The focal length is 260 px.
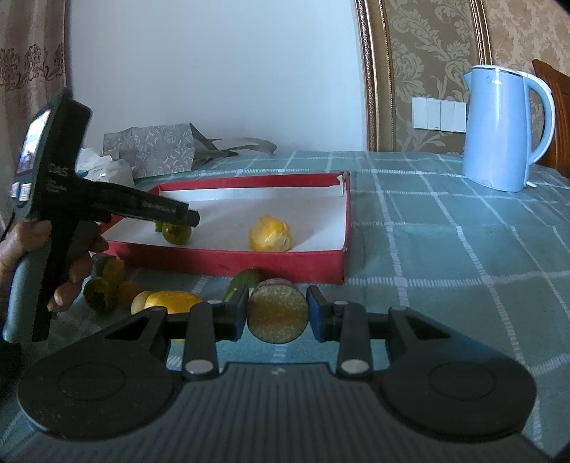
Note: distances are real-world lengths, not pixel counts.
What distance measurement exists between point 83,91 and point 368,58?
1194mm

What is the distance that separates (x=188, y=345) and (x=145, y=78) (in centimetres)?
106.0

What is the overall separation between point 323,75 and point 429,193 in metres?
0.535

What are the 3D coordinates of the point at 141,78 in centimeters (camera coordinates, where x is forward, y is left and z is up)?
(80.8, 52.1, 56.7)

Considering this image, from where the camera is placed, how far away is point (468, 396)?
37 mm

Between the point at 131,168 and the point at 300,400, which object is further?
the point at 131,168

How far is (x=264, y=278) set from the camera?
0.760 feet

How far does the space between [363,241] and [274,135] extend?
0.639m

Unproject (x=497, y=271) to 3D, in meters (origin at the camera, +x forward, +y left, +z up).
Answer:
(0.194, -0.220, -0.045)

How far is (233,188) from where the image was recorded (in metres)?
0.408

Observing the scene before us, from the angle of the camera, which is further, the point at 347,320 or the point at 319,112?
the point at 319,112

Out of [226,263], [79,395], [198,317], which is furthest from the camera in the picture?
[226,263]

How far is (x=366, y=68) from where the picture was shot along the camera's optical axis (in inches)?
22.95

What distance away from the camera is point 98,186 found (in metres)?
0.156

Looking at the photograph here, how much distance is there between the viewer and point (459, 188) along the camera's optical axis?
14.93 inches

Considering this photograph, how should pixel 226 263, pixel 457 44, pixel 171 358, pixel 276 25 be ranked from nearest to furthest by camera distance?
pixel 171 358 → pixel 226 263 → pixel 457 44 → pixel 276 25

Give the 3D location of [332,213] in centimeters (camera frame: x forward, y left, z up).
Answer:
(32.8, -6.9, 1.5)

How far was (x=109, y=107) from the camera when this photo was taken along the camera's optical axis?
2.905 feet

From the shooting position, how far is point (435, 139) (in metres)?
0.629

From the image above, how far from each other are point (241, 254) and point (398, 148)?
0.632 metres

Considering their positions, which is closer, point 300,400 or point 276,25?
point 300,400

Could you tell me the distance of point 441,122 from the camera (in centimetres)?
60.2

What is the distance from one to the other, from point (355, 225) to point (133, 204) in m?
0.239
